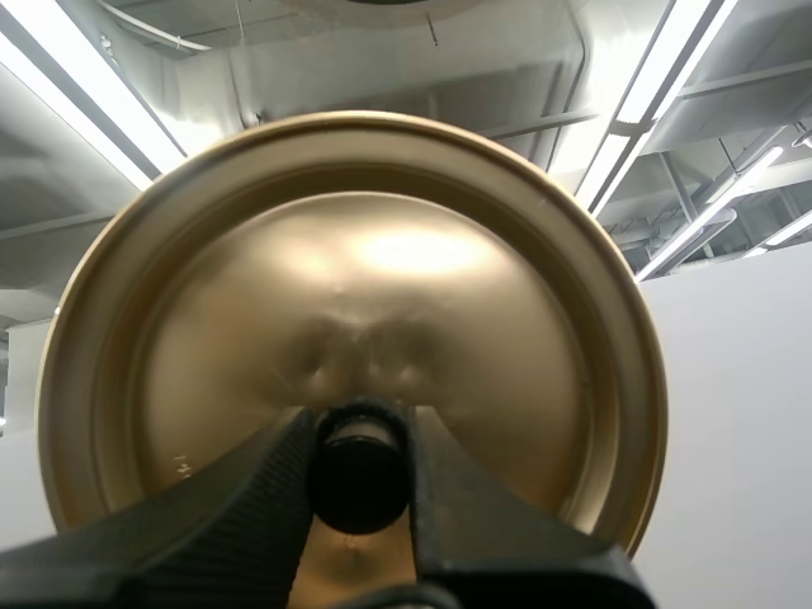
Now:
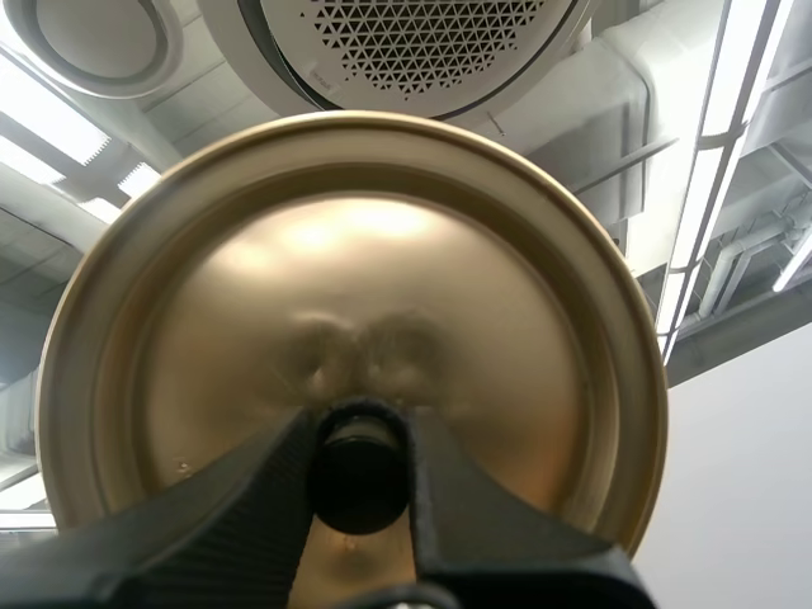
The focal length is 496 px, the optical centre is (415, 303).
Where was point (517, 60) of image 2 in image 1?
out of view
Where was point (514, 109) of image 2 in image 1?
[454, 26]
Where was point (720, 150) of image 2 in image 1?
[626, 139]
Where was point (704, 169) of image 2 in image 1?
[608, 154]
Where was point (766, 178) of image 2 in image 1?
[651, 186]
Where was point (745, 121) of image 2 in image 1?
[655, 118]
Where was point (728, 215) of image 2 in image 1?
[612, 210]
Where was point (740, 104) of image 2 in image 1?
[656, 99]
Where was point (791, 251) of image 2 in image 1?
[649, 257]
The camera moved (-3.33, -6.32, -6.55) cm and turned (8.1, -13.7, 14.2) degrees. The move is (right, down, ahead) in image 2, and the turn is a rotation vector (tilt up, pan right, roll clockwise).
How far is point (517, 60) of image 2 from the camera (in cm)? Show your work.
In image 1: out of view, so can't triangulate
Estimated depth ≈ 139.1 cm
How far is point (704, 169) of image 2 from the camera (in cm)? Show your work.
In image 1: (608, 154)
Lens distortion: small
With the camera's turn undone = (608, 154) rotated by (-8.1, 13.7, -14.2) degrees = (709, 153)
Parallax in y = 153 − 169 = -16 px
Pixels from centre = 153 − 303 = -150 px
Depth = (focal length × move down − pixels from centre × move ahead) ÷ parallax = (496 × (-6.32) − (-150) × (-6.55)) ÷ (-16) = (-3134.72 − 982.5) ÷ (-16) = -4117.22 ÷ (-16) = 257.3 cm
